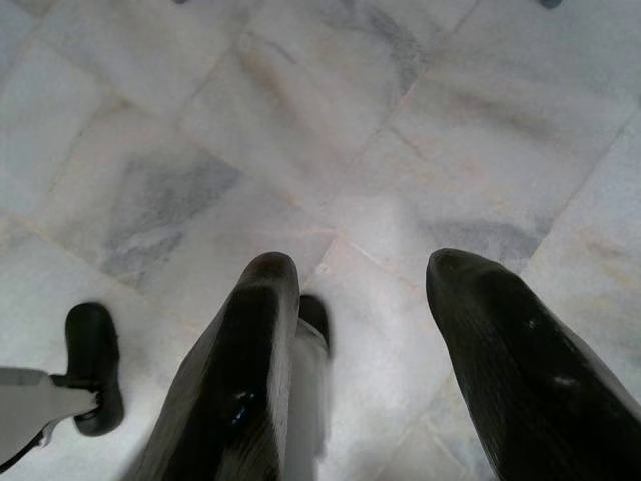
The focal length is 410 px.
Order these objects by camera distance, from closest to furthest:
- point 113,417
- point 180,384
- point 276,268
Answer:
1. point 180,384
2. point 276,268
3. point 113,417

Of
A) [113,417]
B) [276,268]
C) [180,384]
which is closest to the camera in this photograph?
[180,384]

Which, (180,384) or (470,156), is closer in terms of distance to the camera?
(180,384)

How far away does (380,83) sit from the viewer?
677mm

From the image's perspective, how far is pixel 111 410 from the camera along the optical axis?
2.001 ft

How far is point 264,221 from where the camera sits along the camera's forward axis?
659mm

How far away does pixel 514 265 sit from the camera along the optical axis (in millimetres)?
659

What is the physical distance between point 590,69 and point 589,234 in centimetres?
28.1

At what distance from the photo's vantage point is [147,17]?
2.244 feet

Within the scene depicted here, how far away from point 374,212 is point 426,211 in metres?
0.086

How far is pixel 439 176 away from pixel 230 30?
0.427 meters

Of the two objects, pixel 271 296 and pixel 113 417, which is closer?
pixel 271 296

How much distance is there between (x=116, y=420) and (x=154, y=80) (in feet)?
1.792

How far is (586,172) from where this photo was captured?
0.671 m

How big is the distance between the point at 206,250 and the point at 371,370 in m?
0.326

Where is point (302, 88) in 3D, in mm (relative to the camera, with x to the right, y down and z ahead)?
(-25, -243, 676)

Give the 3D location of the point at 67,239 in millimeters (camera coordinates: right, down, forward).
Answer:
(-406, 9, 656)

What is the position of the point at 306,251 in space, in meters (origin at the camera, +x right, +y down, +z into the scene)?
(-0.018, 0.027, 0.656)

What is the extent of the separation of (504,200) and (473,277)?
25.73 inches

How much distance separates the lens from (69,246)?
65.5 cm

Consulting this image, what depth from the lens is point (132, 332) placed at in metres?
0.646

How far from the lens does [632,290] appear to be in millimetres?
664
